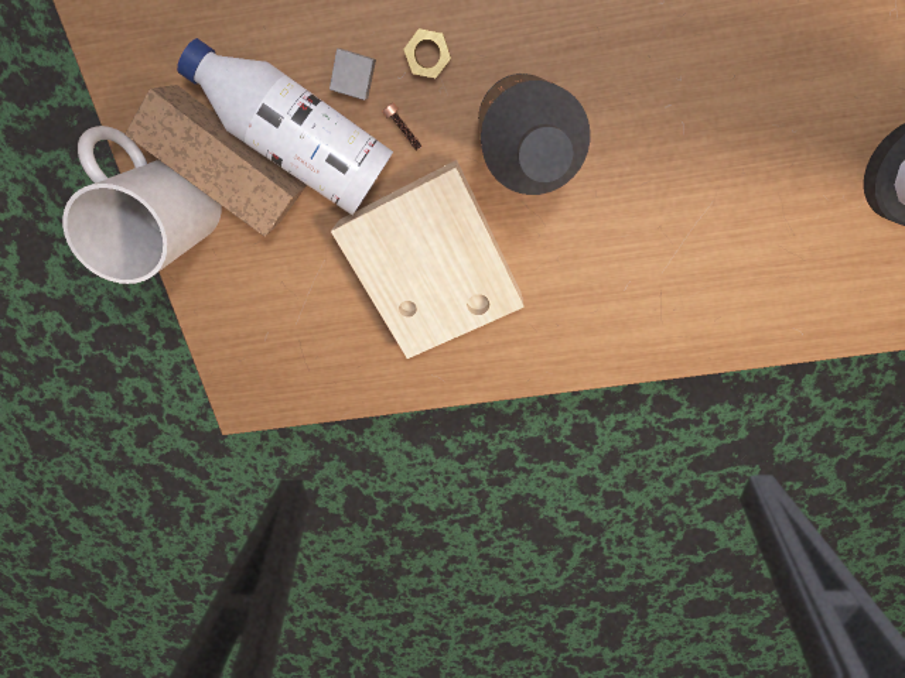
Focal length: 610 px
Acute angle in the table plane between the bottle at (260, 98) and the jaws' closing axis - 37°
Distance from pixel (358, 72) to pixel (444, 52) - 69 millimetres
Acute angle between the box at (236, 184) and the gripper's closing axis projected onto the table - 41°
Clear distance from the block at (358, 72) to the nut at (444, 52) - 25 millimetres
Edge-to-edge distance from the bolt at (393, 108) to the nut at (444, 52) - 28 millimetres
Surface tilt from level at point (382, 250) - 0°
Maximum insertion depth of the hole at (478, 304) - 14 millimetres
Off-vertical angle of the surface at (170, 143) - 90°
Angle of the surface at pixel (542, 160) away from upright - 90°
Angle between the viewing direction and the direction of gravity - 26°
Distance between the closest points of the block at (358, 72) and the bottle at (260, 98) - 11 millimetres
